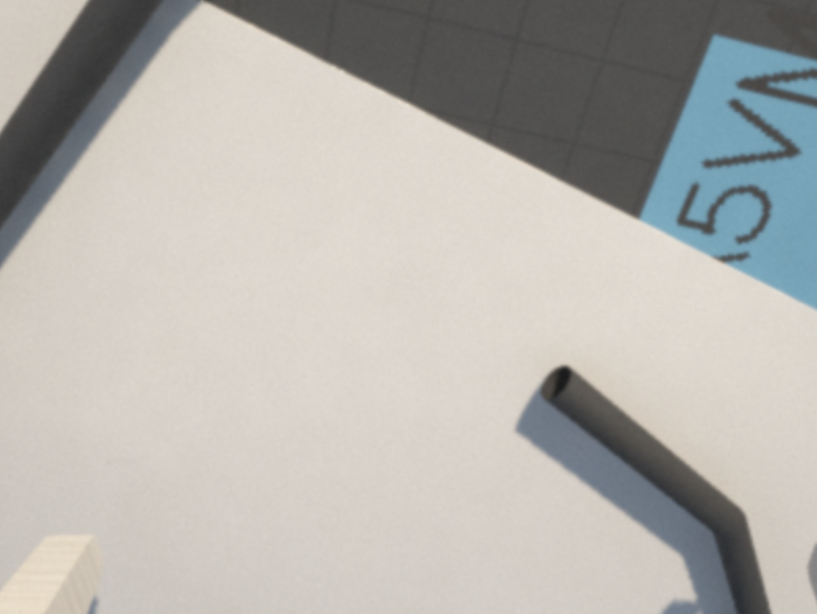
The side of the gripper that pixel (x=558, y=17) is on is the right.
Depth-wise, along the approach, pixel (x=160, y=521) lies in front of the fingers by 1.2 centimetres.
